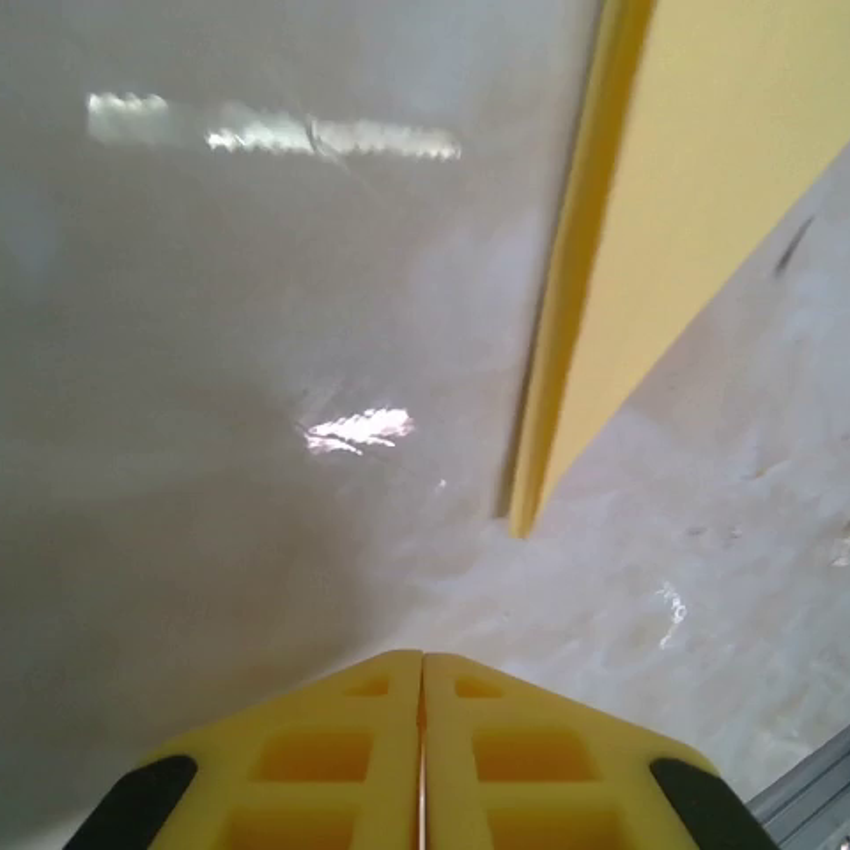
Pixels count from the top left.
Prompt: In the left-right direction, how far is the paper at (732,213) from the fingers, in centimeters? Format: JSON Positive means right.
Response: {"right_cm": 4.9}

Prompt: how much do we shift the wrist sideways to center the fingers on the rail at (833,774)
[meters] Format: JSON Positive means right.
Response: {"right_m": 0.170}

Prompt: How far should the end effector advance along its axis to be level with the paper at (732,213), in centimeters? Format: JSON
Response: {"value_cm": 4.5}

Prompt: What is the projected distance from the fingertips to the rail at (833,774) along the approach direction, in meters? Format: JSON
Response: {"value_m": 0.127}

